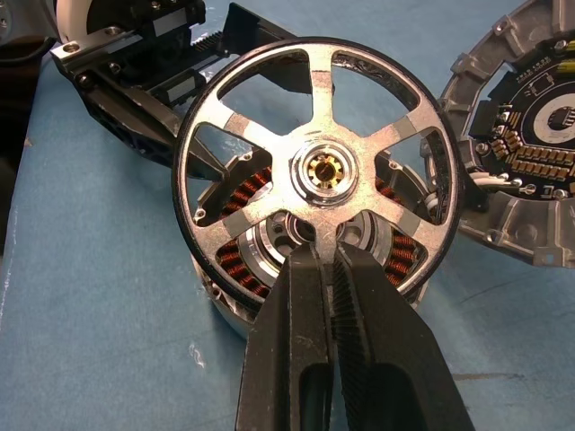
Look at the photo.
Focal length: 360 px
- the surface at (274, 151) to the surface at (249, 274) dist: 1.4 in
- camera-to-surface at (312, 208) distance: 3.8 in
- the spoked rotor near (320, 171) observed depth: 3.8 in
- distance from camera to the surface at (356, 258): 3.3 in
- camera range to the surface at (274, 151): 3.8 in
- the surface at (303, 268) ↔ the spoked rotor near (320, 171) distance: 1.2 in
